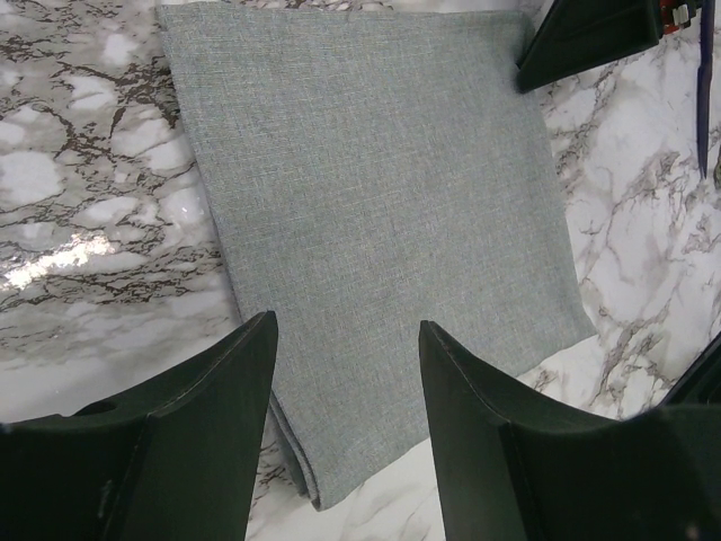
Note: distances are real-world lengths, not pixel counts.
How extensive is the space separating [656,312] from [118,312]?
45.2cm

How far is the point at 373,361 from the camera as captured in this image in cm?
26.1

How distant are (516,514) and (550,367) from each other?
0.312m

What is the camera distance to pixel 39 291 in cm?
18.1

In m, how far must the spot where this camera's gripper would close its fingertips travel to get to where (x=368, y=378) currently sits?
0.118

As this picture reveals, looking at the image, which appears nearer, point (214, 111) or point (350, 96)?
point (214, 111)

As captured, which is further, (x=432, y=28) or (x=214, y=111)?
(x=432, y=28)

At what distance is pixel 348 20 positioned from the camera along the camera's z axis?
25.4cm

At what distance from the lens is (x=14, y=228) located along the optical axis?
0.177 m

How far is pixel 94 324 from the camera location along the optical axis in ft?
0.626

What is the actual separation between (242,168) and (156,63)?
0.198 feet

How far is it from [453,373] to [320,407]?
0.530ft

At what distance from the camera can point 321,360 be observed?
0.245m

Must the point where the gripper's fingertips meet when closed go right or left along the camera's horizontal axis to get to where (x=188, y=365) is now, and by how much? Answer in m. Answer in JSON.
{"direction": "left", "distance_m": 0.033}

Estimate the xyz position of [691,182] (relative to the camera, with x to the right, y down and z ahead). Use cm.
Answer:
(34.1, -9.8, 45.5)

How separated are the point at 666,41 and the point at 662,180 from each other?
139mm

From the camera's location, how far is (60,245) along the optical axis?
185 millimetres

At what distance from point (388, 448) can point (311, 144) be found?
0.596 feet

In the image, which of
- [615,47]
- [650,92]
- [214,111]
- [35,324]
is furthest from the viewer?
[650,92]

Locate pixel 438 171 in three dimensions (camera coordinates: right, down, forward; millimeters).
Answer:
(49, -67, 286)

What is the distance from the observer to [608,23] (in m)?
0.265

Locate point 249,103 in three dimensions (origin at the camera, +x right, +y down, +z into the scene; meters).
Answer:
(-0.058, -0.088, 0.225)

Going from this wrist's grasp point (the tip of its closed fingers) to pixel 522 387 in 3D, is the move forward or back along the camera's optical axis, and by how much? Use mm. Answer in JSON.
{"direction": "back", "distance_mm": 61}

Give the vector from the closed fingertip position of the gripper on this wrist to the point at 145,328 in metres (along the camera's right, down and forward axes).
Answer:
(-0.094, 0.005, 0.052)

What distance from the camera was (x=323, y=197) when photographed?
0.806ft

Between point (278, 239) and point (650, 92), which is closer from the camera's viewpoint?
point (278, 239)

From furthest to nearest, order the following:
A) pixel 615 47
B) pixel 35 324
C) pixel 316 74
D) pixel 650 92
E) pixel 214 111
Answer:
1. pixel 650 92
2. pixel 615 47
3. pixel 316 74
4. pixel 214 111
5. pixel 35 324
